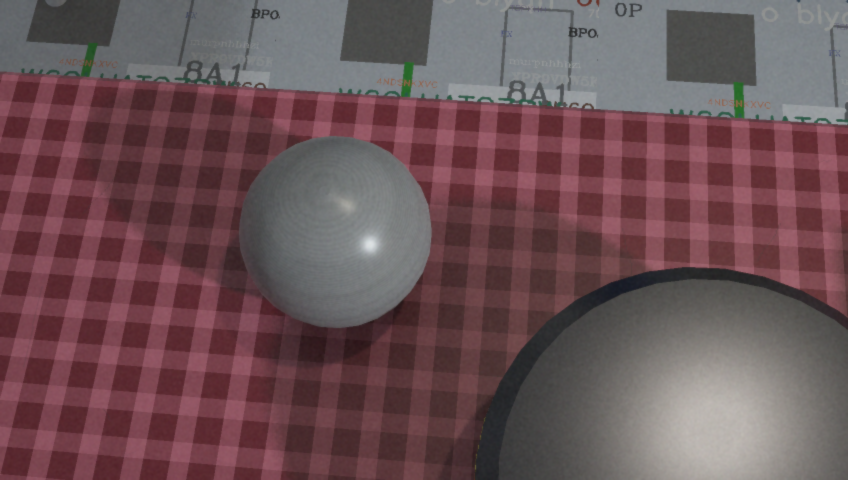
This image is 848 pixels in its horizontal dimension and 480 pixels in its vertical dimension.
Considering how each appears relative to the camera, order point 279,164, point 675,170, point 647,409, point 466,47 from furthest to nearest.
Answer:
1. point 466,47
2. point 675,170
3. point 279,164
4. point 647,409

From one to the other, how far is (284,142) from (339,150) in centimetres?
4.7

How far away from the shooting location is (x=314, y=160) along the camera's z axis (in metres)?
0.203

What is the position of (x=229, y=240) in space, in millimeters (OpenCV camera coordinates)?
(-45, 0, 239)

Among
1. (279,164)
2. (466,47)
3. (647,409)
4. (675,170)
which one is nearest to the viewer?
(647,409)

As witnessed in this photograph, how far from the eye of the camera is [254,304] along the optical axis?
233 mm

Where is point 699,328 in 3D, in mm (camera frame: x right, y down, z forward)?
(50, 16, 191)

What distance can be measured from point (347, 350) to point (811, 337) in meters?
0.096

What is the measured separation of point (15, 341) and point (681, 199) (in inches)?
6.04

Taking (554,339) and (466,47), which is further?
(466,47)

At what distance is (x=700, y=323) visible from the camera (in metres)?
0.191

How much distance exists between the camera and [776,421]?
0.184m

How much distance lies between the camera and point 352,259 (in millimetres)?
199

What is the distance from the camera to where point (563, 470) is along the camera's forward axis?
182mm

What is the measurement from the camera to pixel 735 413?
0.185 m

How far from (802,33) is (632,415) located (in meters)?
1.161

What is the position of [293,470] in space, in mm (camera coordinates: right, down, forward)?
(-27, 48, 218)

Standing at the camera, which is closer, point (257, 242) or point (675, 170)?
point (257, 242)

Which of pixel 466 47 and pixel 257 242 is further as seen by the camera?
pixel 466 47

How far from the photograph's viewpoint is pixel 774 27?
1240mm

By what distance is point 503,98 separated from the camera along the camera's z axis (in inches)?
47.83

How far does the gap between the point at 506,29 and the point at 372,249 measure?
1088 millimetres
